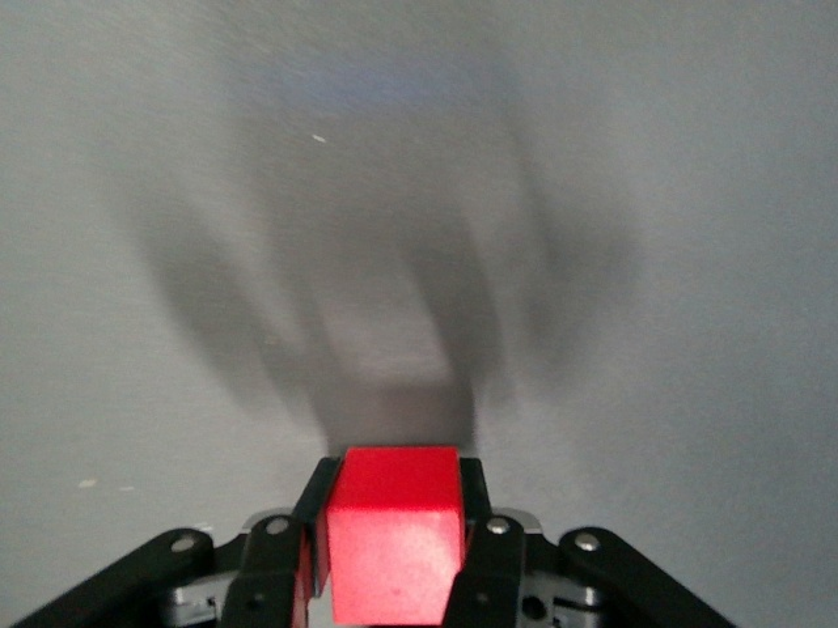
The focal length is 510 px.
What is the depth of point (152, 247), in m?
0.142
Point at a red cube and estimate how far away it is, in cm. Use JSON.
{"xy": [394, 510], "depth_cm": 12.0}
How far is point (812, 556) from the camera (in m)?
0.183
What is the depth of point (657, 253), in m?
0.150
